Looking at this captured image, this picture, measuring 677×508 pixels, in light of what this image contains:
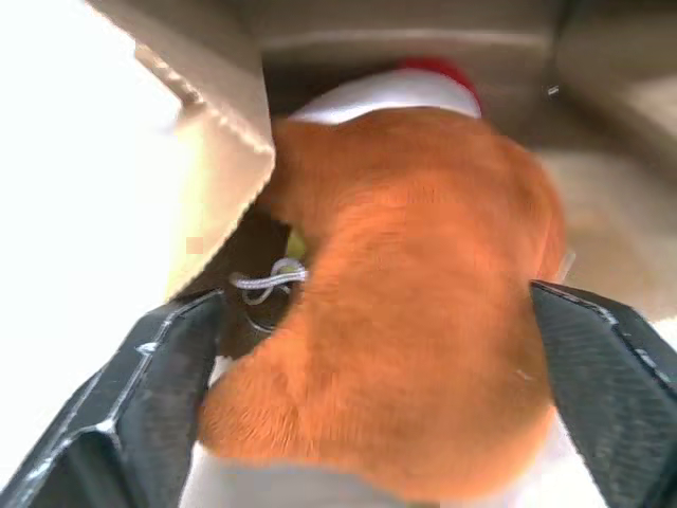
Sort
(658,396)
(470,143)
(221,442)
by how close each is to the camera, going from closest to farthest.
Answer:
(658,396) < (221,442) < (470,143)

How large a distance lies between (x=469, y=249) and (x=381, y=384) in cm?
3.5

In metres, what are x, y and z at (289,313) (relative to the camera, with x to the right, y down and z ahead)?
(-0.010, 0.013, 0.093)

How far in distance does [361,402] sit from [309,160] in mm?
58

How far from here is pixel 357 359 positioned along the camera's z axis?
0.282ft

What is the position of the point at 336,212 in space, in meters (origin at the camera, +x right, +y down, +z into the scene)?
(0.001, -0.010, 0.097)

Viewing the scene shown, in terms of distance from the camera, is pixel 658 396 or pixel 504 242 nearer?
pixel 658 396

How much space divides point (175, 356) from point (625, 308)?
8.2 cm

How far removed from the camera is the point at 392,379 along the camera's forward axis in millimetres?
84

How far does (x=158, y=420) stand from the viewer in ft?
0.221

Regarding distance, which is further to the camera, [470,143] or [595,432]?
[470,143]

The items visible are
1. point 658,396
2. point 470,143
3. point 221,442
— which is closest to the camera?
point 658,396

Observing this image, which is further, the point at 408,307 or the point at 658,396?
the point at 408,307

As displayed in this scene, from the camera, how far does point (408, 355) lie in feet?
0.276

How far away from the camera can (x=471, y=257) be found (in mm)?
92

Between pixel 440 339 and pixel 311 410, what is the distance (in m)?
0.030

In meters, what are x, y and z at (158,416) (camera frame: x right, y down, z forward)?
(-0.028, 0.026, 0.067)

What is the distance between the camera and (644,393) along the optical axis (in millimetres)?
63

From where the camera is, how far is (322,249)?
0.318ft

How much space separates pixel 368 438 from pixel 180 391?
37 millimetres

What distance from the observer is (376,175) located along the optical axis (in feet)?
0.317

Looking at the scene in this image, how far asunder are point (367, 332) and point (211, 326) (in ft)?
0.115

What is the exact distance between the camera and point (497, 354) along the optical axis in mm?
90
